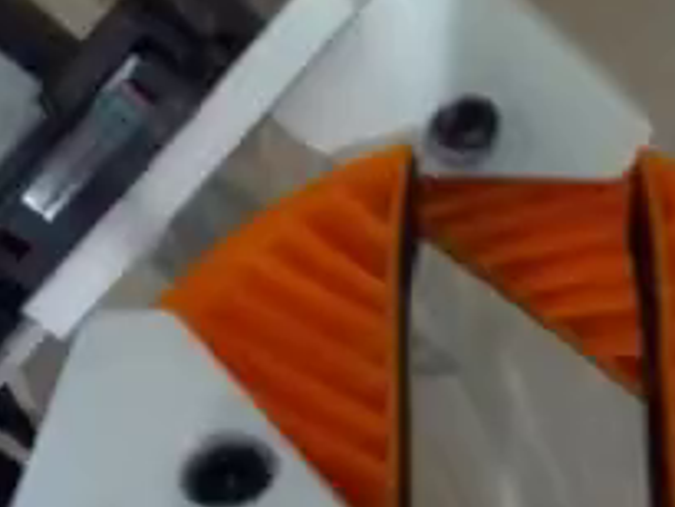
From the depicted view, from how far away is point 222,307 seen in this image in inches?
6.08

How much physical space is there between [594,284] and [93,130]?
3.12 inches

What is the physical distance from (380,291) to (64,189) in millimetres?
56

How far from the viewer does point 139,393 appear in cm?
13.9

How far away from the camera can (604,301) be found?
0.184 m

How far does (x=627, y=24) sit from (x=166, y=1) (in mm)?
205

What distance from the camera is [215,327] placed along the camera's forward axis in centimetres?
15.0

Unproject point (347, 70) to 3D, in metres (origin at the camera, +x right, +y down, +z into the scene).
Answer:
(0.002, -0.029, 0.188)

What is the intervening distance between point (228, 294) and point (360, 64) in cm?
5.0

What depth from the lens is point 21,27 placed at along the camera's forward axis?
0.198 metres

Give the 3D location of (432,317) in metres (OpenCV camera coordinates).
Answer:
(0.032, 0.021, 0.402)

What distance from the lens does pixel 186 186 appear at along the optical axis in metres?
0.183

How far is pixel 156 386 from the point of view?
140 mm

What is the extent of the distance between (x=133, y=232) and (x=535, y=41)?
2.65 inches

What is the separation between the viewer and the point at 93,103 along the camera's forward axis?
0.593 feet

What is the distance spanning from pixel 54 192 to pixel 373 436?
7.5 centimetres

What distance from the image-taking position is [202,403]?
0.137 metres

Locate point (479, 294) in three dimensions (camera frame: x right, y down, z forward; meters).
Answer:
(0.047, 0.013, 0.395)
